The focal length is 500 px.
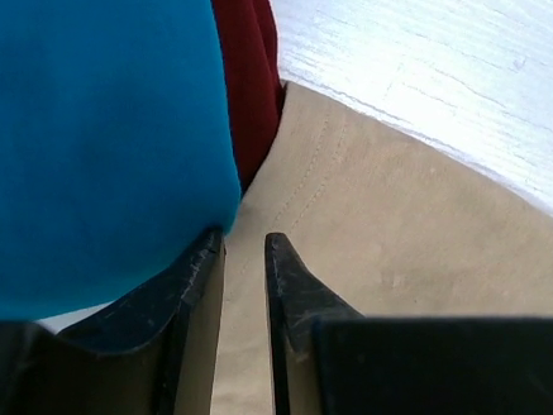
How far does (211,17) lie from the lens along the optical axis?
11.2 cm

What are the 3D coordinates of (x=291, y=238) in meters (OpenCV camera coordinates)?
(0.005, 0.011, 0.175)

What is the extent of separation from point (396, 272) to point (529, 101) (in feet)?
0.268

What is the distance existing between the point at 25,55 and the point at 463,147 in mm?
152

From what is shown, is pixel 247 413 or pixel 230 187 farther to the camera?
pixel 247 413

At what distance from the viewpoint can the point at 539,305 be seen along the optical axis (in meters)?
0.203

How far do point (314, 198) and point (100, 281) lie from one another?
2.98 inches

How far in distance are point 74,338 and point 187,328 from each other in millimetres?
18

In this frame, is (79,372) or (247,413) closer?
(79,372)

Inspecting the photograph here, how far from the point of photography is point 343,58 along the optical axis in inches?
6.95

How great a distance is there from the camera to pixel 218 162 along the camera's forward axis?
0.403ft

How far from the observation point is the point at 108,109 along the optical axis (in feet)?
0.358

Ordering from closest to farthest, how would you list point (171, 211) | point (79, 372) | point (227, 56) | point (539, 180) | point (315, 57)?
1. point (79, 372)
2. point (171, 211)
3. point (227, 56)
4. point (315, 57)
5. point (539, 180)

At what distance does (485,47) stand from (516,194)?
5.8cm

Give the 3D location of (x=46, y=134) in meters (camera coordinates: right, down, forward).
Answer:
(-0.051, -0.016, 0.108)

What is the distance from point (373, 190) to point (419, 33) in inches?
2.32

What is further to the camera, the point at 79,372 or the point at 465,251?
the point at 465,251

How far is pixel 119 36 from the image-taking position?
0.104 m

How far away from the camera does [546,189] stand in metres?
0.197

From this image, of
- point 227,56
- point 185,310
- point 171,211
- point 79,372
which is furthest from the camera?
point 227,56

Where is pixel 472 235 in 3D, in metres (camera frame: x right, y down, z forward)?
(0.075, 0.011, 0.193)

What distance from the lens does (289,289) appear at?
3.86 inches

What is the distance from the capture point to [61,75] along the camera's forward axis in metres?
0.105
